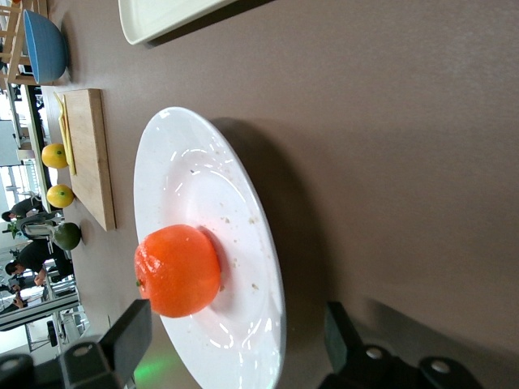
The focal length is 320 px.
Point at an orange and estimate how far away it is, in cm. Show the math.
Position in the image: (178, 271)
Edges: (169, 225), (193, 314)
Size in the image = √((193 - 169)² + (314 - 225)²) = 92 px
Actual size ≈ 7.1 cm
Distance = focal length · actual size / size in the image = 320 · 7.1 / 92 = 24.7 cm
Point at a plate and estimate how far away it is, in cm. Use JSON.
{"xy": [202, 186], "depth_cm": 25.3}
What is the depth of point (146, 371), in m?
0.549
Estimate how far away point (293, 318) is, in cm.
20.3
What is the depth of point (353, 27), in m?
0.137
